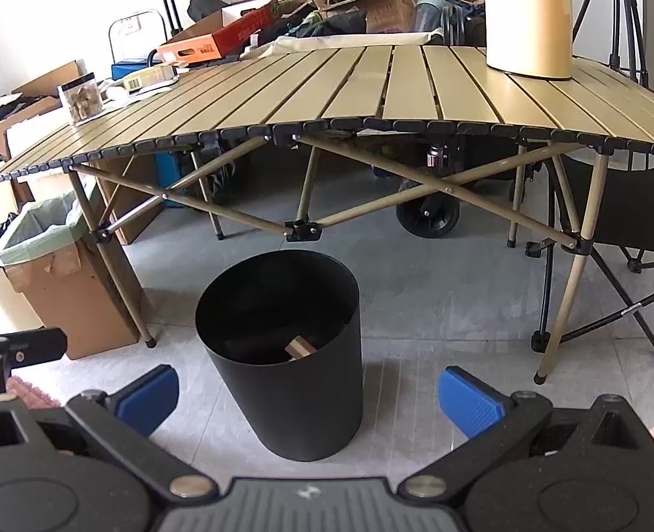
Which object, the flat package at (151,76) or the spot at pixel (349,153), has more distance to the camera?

the flat package at (151,76)

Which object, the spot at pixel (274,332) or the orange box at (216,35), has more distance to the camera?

the orange box at (216,35)

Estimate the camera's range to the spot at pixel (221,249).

about 111.3 centimetres

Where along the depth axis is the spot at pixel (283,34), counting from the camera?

about 92.0 centimetres

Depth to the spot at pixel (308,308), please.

about 65.2 centimetres

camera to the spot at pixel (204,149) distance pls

about 104.4 centimetres

